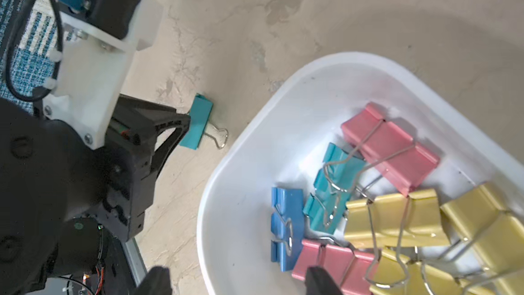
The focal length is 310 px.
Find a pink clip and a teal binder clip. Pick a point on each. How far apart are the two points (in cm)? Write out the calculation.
Pink clip: pixel (375, 135), depth ≈ 18.8 cm
Teal binder clip: pixel (327, 203), depth ≈ 19.4 cm
Gap across the image ≈ 4.9 cm
Depth gap = 19.4 - 18.8 = 0.6 cm
Total distance = sqrt(gap across the image^2 + depth gap^2) = sqrt(4.9^2 + 0.6^2) = 4.9 cm
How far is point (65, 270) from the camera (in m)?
0.364
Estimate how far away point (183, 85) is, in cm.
36.0
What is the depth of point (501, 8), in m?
0.170
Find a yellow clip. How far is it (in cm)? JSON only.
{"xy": [424, 230], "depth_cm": 16.0}
